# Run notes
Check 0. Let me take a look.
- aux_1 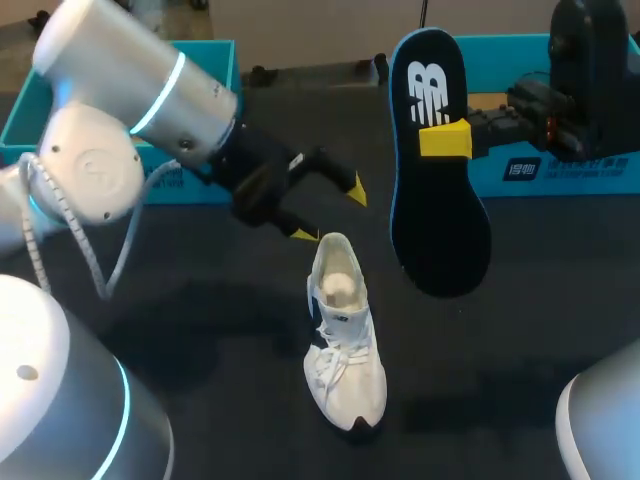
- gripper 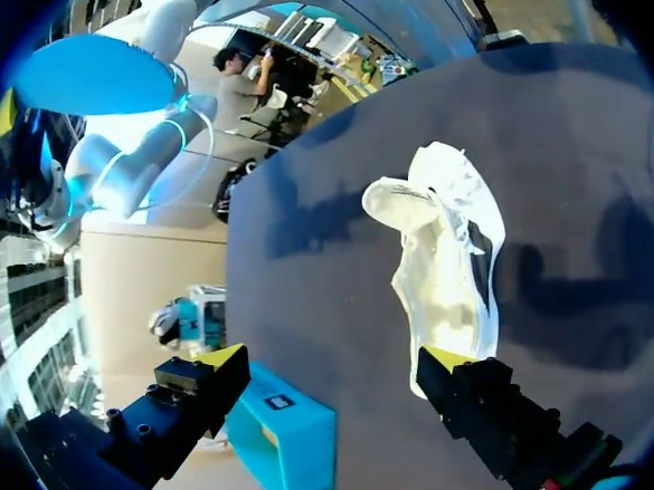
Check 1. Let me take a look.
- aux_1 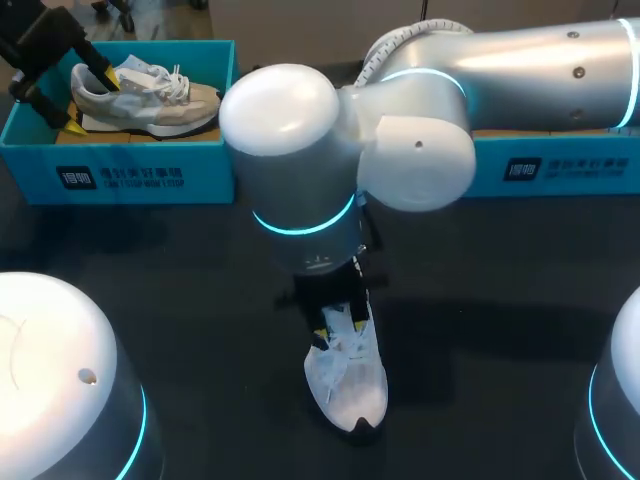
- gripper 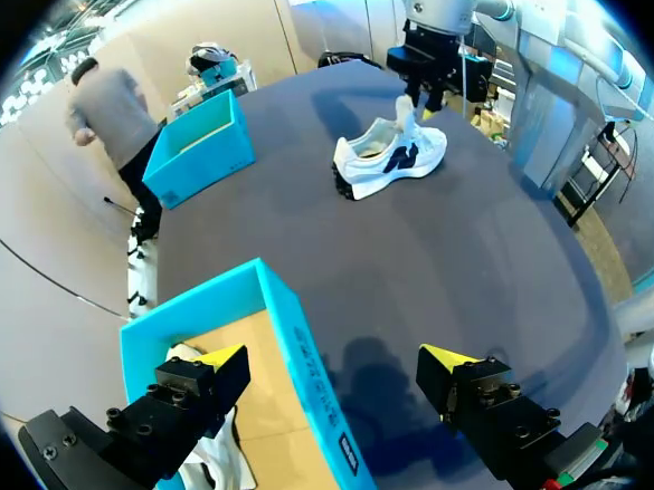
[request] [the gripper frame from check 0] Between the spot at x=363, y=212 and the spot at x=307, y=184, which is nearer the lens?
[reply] the spot at x=363, y=212
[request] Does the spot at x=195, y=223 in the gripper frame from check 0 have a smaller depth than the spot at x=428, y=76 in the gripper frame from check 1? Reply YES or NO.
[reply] NO
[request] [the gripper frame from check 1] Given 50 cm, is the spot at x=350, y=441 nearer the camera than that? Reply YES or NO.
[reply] YES
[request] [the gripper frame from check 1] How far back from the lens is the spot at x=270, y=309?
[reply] approximately 24.0 cm
